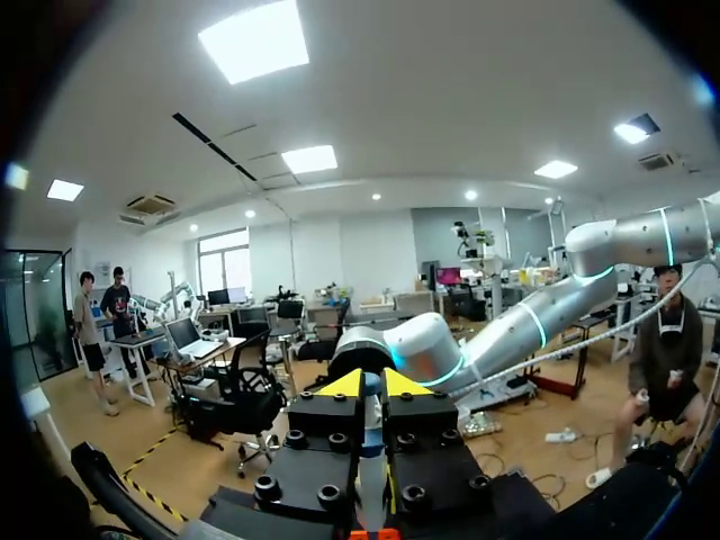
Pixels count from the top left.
Q1. which one closer to camera, pixel <259, 315> or pixel <225, 448>?
A1. Pixel <225, 448>

Q2. which one closer to camera, pixel <419, 271> or pixel <350, 181>?
A2. Pixel <350, 181>

Q3. which one closer to camera, pixel <173, 264> or pixel <316, 93>?
A3. Pixel <316, 93>

Q4. is pixel <272, 298> closer than 20 ft to the camera
Write 1 for yes and 0 for no.
A4. 1

Q5. how far pixel <419, 271> from pixel <259, 315>
A5. About 11.2 ft

Q6. Distance of pixel <173, 264> relative to pixel <316, 93>?
A6. About 16.8 ft

